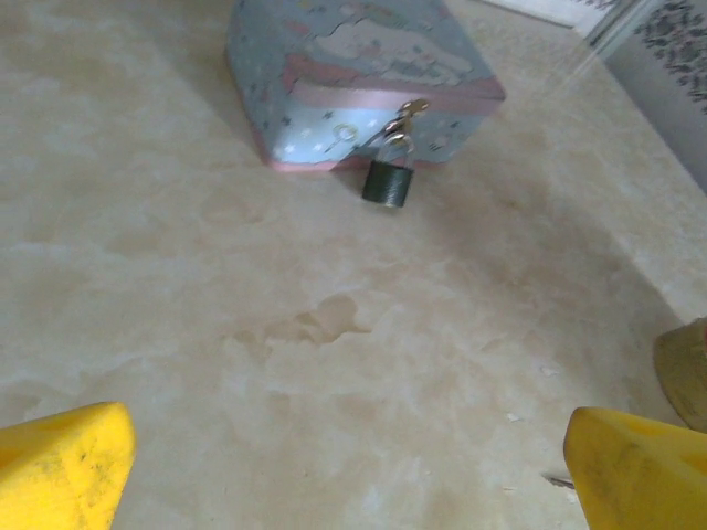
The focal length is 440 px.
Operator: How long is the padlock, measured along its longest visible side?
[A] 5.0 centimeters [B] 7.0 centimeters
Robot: A
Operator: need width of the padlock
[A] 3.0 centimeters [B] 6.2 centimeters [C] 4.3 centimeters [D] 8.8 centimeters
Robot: A
